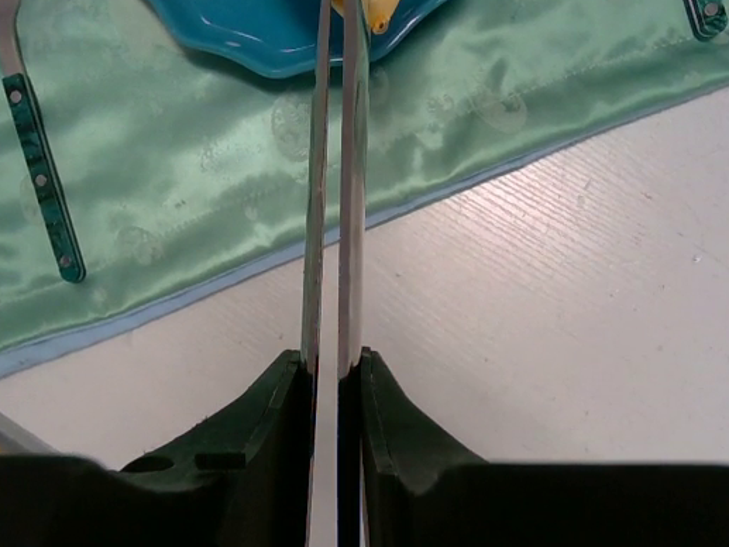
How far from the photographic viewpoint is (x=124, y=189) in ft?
0.980

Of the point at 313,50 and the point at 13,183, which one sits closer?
the point at 313,50

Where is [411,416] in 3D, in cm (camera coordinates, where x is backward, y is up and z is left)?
(-9.7, -2.5, -0.8)

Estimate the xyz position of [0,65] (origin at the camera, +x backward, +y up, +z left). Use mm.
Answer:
(-300, 113, 198)

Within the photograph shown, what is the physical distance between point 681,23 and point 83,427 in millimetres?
379

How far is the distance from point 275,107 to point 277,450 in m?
0.234

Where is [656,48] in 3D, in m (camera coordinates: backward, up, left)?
(-0.269, 0.107, -0.139)

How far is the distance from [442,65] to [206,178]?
13.3cm

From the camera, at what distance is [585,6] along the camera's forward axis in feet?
0.888

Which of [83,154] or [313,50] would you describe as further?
[83,154]

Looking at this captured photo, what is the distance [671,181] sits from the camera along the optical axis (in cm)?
27.6

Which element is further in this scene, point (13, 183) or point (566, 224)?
point (13, 183)

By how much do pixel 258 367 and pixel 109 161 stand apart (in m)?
0.138

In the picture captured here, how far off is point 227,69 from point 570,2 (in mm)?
172

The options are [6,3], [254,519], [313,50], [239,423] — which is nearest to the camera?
[254,519]

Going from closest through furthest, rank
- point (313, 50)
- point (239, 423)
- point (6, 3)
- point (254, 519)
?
point (254, 519) → point (239, 423) → point (313, 50) → point (6, 3)

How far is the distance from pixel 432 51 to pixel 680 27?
0.117 meters

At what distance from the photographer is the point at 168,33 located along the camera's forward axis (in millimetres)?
291

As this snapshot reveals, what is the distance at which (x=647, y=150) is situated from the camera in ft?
0.905

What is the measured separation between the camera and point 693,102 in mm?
273

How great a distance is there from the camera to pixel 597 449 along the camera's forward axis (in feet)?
0.937

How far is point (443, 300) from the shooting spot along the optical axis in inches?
11.40

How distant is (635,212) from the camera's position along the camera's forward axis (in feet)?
0.912
